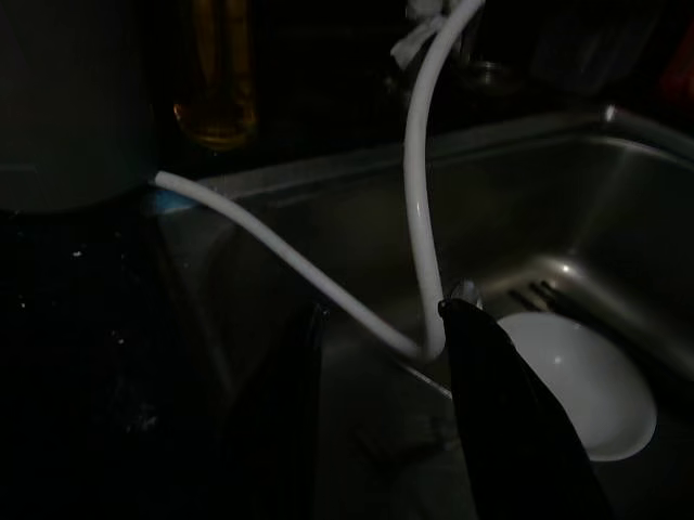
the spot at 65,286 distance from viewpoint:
23.4 centimetres
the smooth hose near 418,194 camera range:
21.9 centimetres
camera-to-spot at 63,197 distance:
25.2 centimetres
